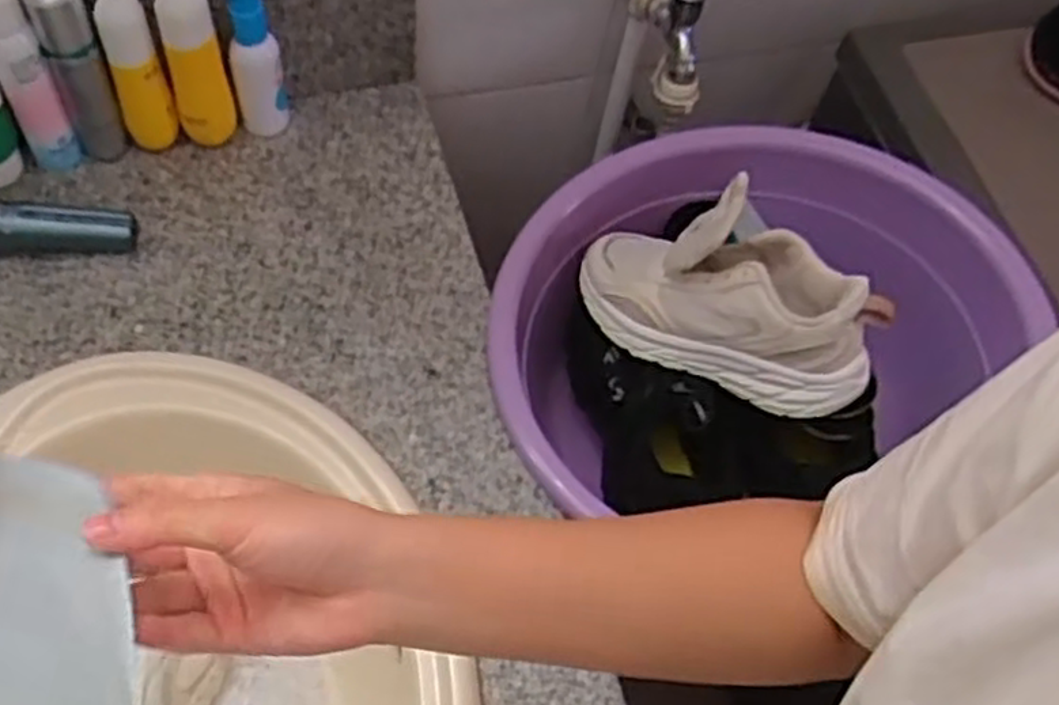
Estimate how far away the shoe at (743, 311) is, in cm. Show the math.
Edge pixels: (619, 233), (829, 417)
Real size parallel to the image plane: about 22.0 cm
Size in pixels = sqrt((829 - 619)^2 + (417 - 233)^2) = 279 px
Focal length: about 940 px
Distance = focal length * real size / size in pixels = 940 * 22.0 / 279 = 74.1 cm
